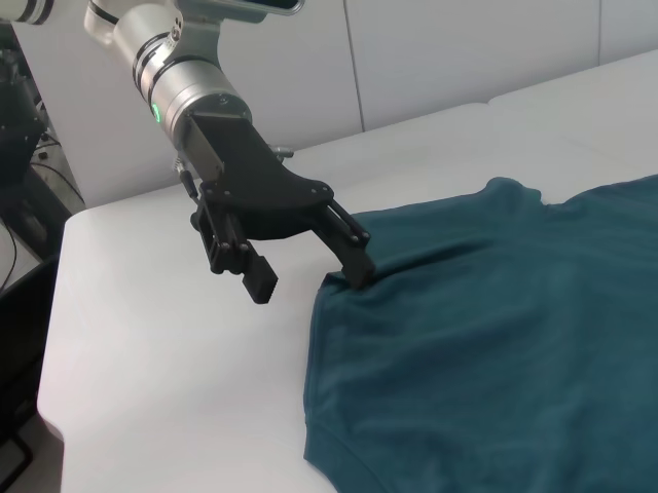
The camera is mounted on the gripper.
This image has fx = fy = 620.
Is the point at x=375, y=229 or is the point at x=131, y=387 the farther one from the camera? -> point at x=375, y=229
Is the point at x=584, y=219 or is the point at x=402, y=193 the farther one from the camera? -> point at x=402, y=193
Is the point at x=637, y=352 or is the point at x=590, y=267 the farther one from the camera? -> point at x=590, y=267
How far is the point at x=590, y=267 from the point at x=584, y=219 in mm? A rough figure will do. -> 78
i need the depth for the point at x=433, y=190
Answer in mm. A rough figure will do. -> 677
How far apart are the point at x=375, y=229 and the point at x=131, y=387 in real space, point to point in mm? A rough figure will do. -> 268
